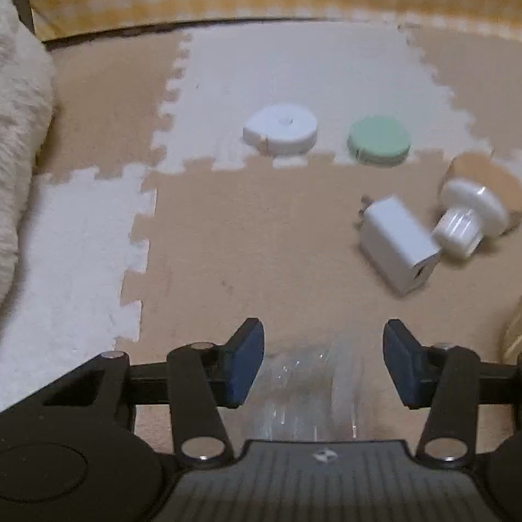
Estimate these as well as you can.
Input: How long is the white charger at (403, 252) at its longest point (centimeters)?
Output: roughly 5.6 cm
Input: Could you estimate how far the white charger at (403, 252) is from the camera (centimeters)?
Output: roughly 22.3 cm
